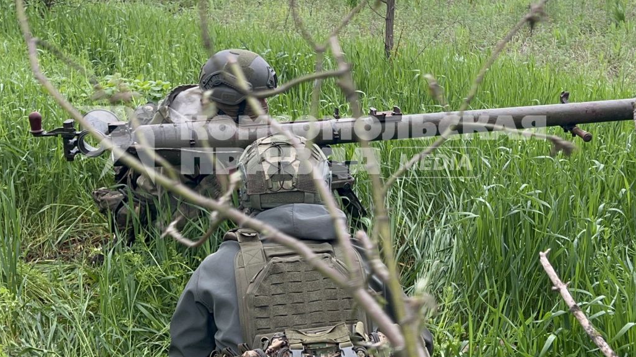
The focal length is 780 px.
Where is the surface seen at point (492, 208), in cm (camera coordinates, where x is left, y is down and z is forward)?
(-86, 15, 387)

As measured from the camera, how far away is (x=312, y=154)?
2468 mm

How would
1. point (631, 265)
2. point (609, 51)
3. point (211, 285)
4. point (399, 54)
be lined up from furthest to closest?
point (609, 51) → point (399, 54) → point (631, 265) → point (211, 285)

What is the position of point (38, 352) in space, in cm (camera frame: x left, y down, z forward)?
(117, 73, 330)

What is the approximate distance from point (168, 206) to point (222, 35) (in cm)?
368

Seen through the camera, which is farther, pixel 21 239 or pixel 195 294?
pixel 21 239

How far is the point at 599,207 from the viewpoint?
3833mm

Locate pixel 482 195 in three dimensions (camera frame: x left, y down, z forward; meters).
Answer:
(-0.87, 0.09, 4.16)

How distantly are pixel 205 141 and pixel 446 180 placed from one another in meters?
3.91

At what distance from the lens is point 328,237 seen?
265cm

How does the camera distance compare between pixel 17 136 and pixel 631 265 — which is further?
pixel 17 136

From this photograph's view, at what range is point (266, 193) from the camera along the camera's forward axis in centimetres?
276

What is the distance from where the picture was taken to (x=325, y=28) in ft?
31.7

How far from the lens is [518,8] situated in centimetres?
1163

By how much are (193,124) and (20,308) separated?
1.13 metres

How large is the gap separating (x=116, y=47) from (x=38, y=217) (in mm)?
2907

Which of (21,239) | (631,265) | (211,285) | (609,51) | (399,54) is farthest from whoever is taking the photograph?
(609,51)

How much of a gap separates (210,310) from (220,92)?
1.22 m

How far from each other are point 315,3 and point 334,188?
366 inches

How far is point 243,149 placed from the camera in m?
3.71

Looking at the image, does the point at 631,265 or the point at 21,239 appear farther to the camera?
the point at 21,239

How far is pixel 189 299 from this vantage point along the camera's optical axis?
2.68 m

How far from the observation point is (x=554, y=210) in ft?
12.4
